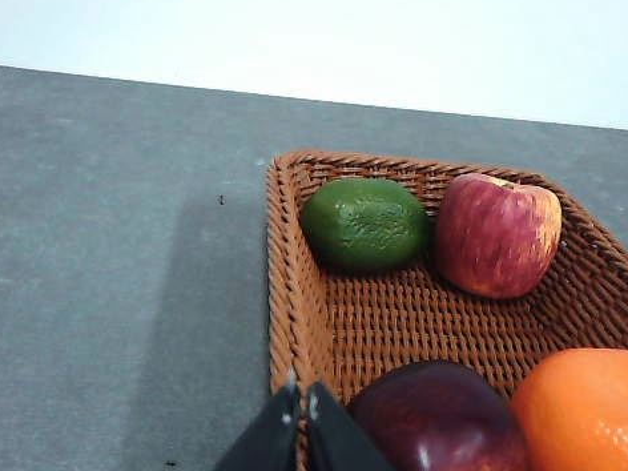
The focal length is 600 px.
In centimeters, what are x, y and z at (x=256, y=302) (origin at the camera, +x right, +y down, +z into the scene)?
(-3.4, 4.0, 35.6)

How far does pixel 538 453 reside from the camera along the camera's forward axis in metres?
0.22

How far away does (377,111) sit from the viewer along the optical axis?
720 millimetres

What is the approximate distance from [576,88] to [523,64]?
77 mm

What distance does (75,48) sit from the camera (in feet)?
2.22

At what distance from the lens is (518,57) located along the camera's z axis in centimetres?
72.1

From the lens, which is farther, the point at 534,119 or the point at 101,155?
the point at 534,119

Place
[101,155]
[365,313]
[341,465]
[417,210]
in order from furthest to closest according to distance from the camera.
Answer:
[101,155] > [417,210] > [365,313] > [341,465]

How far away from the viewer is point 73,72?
27.23 inches

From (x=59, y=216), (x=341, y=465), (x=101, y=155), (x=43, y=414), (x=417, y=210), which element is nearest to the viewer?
(x=341, y=465)

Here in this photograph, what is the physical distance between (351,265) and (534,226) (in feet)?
0.34

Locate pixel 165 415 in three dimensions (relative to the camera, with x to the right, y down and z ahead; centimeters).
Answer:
(-6.8, 8.2, 27.3)

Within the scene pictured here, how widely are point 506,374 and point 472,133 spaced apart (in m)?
0.43

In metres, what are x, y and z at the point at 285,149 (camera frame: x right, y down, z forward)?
(-0.027, -0.082, 0.578)

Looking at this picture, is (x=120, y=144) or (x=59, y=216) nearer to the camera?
(x=59, y=216)

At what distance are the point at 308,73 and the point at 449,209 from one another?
409 mm

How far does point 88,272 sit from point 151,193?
114 millimetres

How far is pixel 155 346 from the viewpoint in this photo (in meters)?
0.31

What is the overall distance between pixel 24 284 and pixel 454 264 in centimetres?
24.7

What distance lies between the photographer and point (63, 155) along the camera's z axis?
0.50 meters

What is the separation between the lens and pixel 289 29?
686mm

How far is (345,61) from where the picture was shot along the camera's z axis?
2.330 feet

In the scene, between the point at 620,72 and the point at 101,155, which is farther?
the point at 620,72
